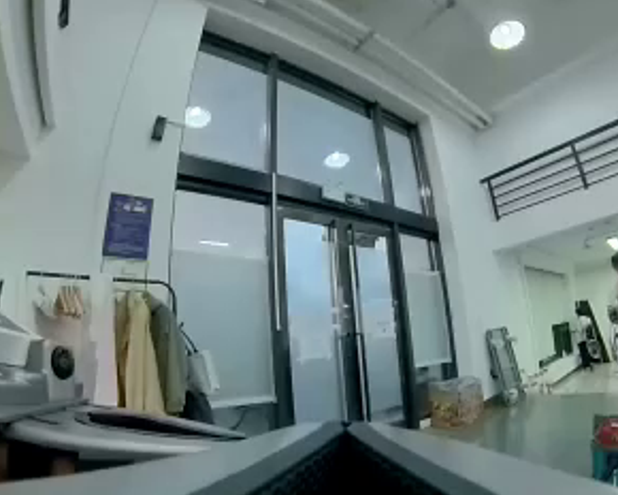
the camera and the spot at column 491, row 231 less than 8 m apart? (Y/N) Y
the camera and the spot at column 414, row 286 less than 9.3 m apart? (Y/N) Y
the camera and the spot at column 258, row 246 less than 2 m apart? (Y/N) N
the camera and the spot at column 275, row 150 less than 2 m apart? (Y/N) N
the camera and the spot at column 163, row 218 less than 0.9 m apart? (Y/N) N
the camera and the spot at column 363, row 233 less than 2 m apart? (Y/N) N
